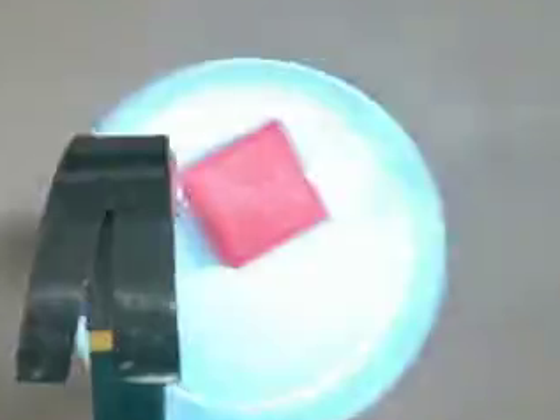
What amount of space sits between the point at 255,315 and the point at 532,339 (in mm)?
149

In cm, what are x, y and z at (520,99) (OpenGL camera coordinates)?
(12.0, 5.5, -37.4)

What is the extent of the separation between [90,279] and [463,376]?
0.30 meters

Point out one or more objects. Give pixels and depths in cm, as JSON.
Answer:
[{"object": "red wooden cube", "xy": [251, 195], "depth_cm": 29.0}]

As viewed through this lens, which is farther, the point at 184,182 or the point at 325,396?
the point at 325,396

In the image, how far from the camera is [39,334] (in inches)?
3.81

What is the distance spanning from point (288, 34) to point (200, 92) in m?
0.06

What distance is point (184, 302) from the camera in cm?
33.2

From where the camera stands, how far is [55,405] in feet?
1.06

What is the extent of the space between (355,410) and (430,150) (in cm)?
13.6

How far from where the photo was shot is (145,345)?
10.3 centimetres

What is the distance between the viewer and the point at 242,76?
0.33 meters

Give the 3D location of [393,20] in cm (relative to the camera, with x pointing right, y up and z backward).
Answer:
(5.4, 9.3, -36.1)

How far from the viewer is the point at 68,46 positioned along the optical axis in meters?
0.33

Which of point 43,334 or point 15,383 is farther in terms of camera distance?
point 15,383

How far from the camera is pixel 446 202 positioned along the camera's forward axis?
0.37m

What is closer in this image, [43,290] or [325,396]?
[43,290]

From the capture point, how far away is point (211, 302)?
33.5 cm
